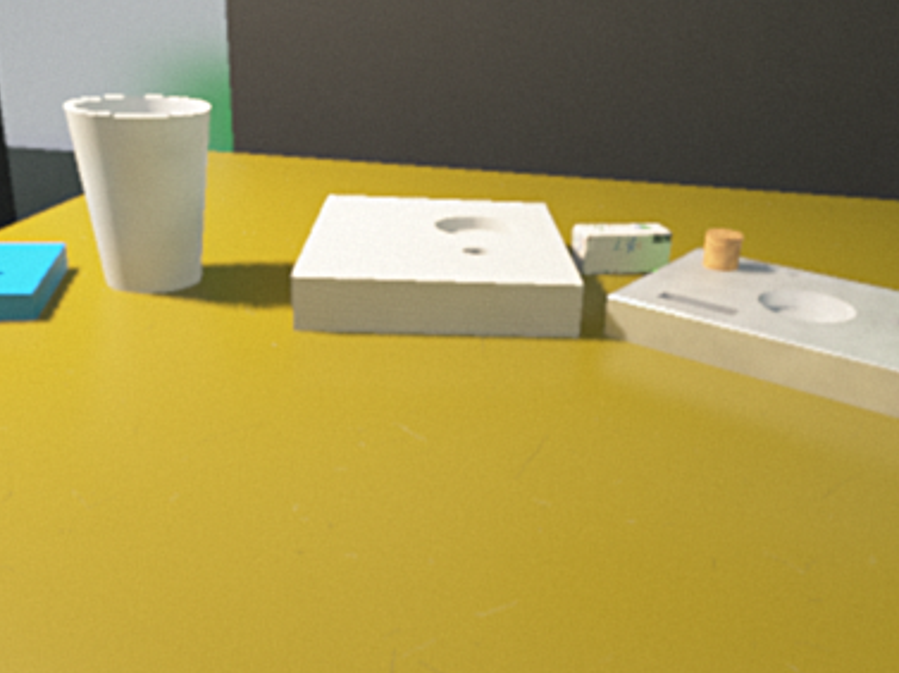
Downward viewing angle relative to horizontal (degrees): 22°
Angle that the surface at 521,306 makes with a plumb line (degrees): 0°
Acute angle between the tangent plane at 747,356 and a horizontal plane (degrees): 90°
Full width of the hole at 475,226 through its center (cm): 5.5 centimeters
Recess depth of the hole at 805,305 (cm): 1.0 centimeters
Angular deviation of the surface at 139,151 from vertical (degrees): 6°
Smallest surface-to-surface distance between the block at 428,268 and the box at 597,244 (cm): 1.5 centimeters
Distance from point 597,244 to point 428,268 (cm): 14.7 centimeters
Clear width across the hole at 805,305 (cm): 5.2 centimeters
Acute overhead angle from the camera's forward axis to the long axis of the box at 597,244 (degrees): 76°
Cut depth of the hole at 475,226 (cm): 1.0 centimeters
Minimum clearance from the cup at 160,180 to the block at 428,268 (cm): 6.4 centimeters
